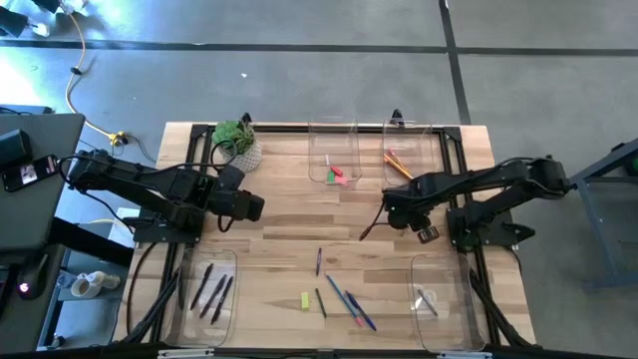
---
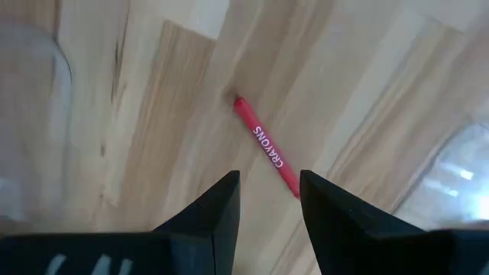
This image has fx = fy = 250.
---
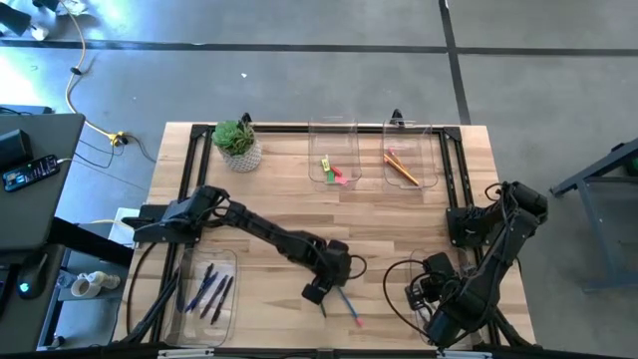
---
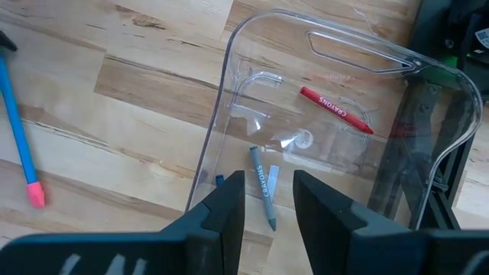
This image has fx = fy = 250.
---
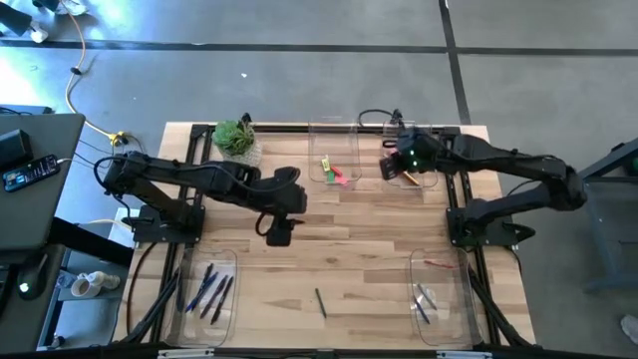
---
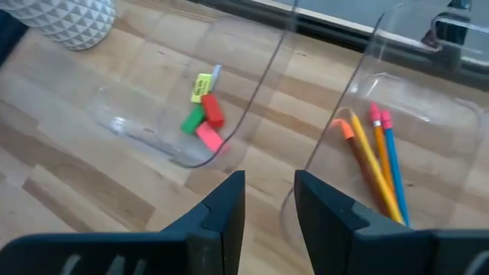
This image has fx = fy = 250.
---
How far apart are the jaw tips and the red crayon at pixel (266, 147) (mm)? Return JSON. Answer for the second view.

{"result_mm": 60}

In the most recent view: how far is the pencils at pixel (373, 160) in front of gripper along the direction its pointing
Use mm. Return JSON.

{"result_mm": 173}

